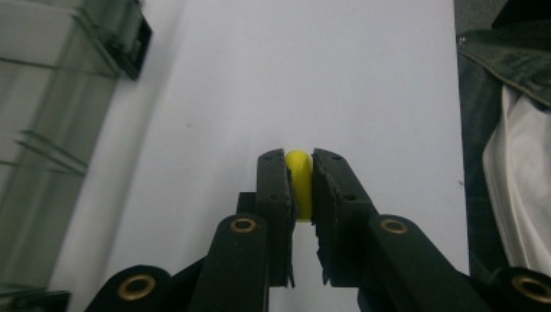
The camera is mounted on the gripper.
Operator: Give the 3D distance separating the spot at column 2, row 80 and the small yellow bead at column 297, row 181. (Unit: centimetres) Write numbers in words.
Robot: Fifteen centimetres.
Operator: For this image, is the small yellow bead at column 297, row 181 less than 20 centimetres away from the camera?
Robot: Yep.
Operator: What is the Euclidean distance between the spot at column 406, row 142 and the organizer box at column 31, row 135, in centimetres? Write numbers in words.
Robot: Fifteen centimetres.
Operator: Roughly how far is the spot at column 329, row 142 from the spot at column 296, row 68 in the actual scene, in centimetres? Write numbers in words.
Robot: Four centimetres.
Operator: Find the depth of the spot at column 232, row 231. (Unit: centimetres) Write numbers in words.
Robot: Seven centimetres.
